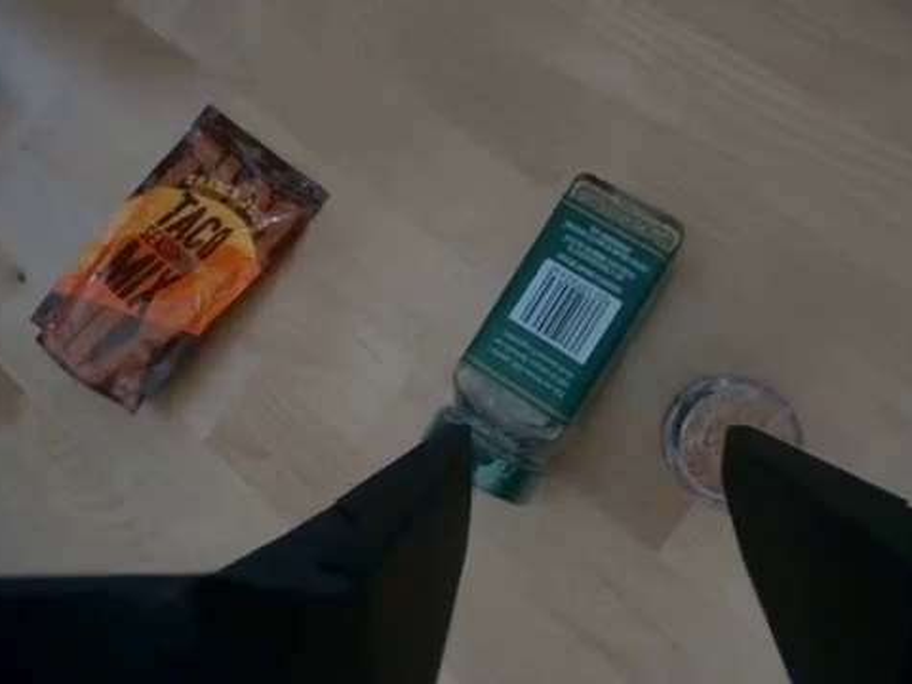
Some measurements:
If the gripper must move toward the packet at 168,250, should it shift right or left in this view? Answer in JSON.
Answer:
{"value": "left"}
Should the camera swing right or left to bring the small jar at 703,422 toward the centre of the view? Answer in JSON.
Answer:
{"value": "right"}
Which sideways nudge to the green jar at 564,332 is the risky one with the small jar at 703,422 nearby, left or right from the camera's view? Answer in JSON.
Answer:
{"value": "right"}
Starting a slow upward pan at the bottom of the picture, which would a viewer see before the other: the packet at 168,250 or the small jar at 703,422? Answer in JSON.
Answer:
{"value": "the small jar"}
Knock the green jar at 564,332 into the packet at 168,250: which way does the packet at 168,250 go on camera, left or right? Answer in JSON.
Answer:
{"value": "left"}
